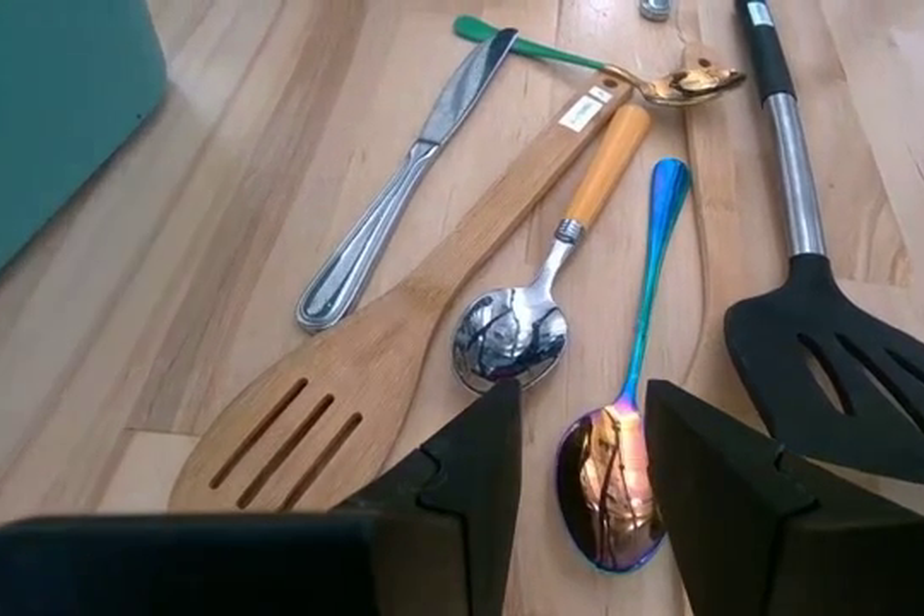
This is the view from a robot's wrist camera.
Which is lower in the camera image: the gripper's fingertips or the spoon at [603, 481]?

the spoon at [603, 481]

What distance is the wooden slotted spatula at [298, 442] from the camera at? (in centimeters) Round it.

around 19 cm

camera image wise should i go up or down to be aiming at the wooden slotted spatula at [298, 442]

down

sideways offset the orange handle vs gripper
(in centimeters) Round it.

right 4 cm

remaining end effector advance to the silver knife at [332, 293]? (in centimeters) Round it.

around 11 cm

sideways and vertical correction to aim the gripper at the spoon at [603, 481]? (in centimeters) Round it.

right 1 cm; down 6 cm

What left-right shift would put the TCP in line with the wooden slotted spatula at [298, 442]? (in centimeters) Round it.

left 9 cm

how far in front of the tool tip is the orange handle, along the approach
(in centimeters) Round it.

around 20 cm

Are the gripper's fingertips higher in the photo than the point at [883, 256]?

no

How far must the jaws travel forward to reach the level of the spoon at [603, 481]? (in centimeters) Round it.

around 5 cm

